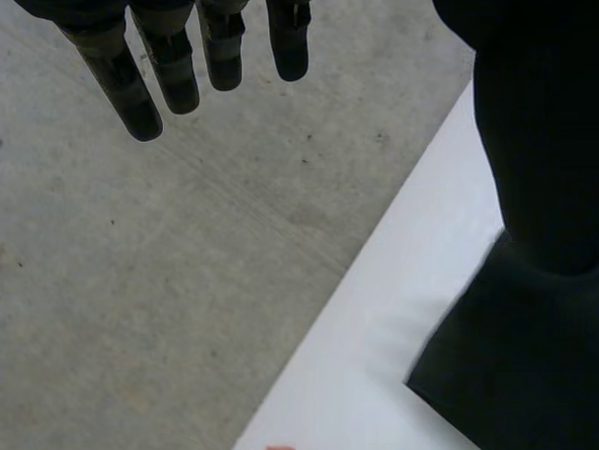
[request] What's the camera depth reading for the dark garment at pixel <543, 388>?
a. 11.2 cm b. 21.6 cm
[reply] b. 21.6 cm
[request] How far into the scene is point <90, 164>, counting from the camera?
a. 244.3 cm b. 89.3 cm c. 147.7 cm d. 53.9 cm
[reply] d. 53.9 cm
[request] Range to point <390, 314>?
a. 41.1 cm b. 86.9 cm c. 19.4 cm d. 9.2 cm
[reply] a. 41.1 cm
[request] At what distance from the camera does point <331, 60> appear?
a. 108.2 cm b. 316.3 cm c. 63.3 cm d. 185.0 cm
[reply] c. 63.3 cm
